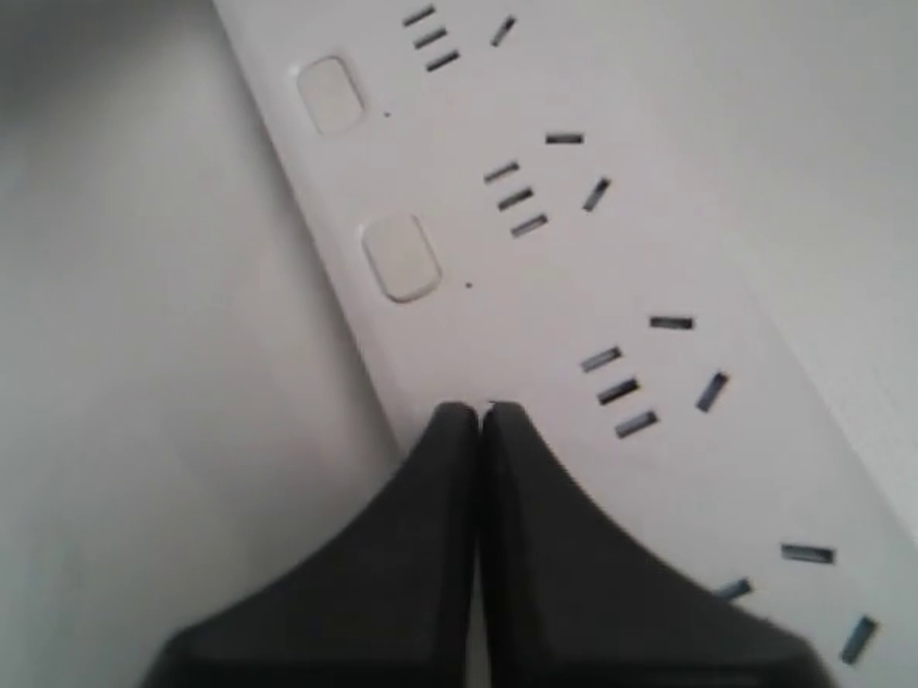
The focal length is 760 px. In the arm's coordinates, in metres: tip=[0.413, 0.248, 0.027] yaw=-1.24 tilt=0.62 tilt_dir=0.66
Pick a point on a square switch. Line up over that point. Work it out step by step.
Square switch: pixel (401, 254)
Where the gripper would land: (518, 489)
Error right in the picture ≈ -0.021 m
Error up in the picture ≈ 0.046 m
Picture right, in the arm's axes = (cos(yaw), sin(yaw)) = (cos(-1.24), sin(-1.24)) = (0.325, -0.946)
Picture up, in the arm's axes = (-sin(yaw), cos(yaw)) = (0.946, 0.325)
Move = error right · picture right + error up · picture up = -0.021 · (0.325, -0.946) + 0.046 · (0.946, 0.325) = (0.037, 0.035) m
Target = tip + move = (0.413, 0.248) + (0.037, 0.035) = (0.450, 0.283) m
Length of the move = √(0.037² + 0.035²) = 0.051 m
Already lined up (within 0.02 m)? 0.051 ≥ 0.02, so no
